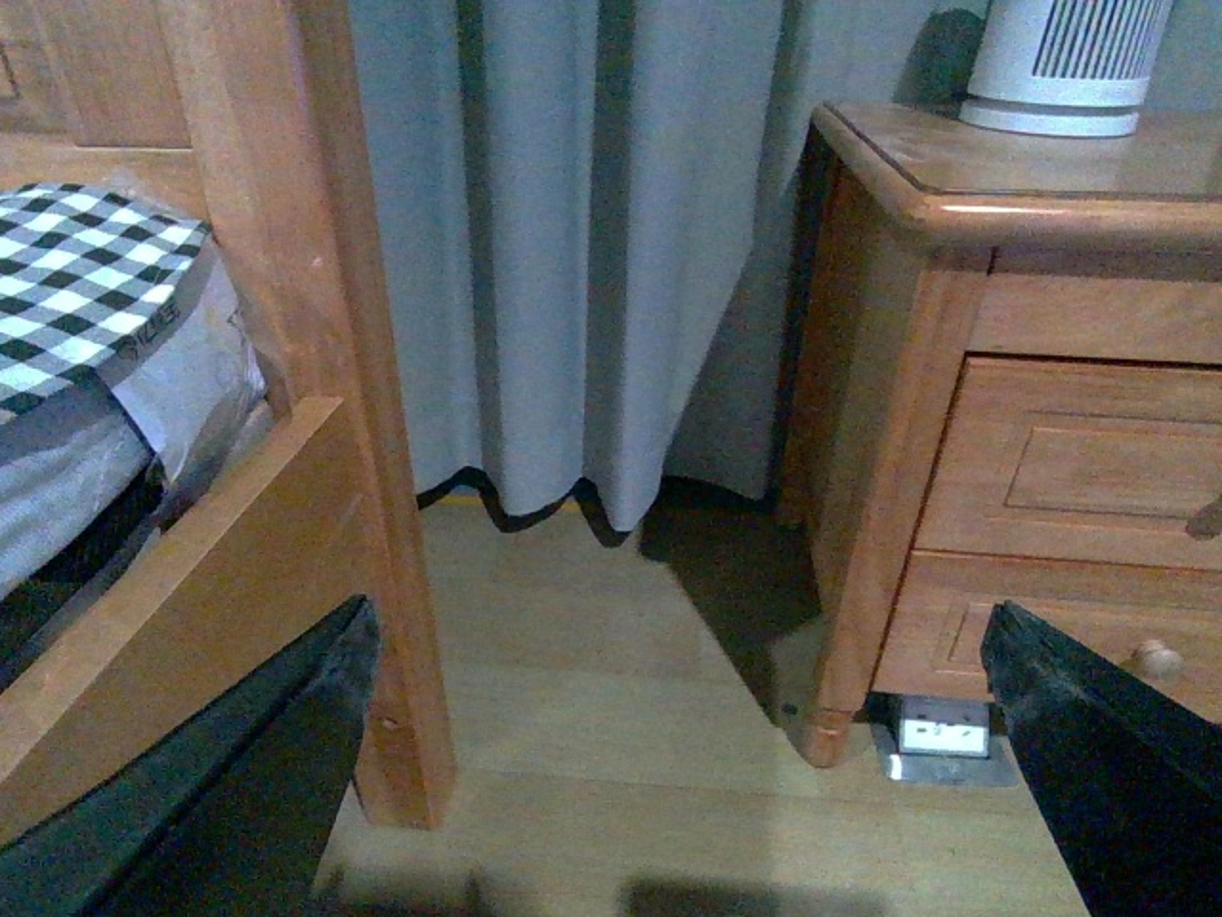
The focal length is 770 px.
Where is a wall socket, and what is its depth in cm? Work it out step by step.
Location: (930, 725)
Opposite edges: (896, 724), (988, 729)
Apparent span = sqrt((988 - 896)^2 + (729 - 724)^2) = 92 px
True span ≈ 8.2 cm
Distance = focal length * true span / apparent span = 770 * 8.2 / 92 = 68.6 cm
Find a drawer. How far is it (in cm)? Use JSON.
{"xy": [1072, 459], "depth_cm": 47.7}
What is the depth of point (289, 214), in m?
0.354
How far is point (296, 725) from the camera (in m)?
0.080
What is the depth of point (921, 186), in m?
0.412
